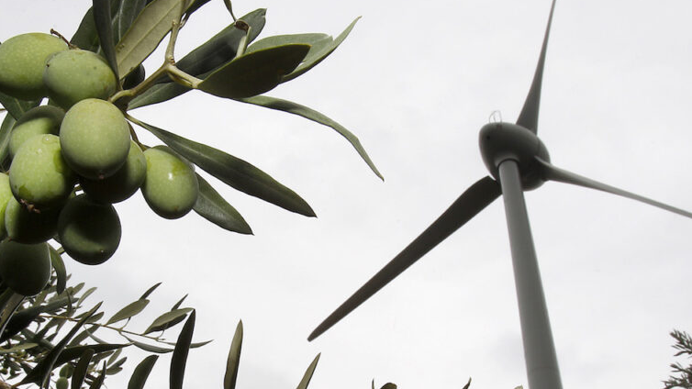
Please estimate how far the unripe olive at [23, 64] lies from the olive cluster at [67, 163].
~3.2 centimeters
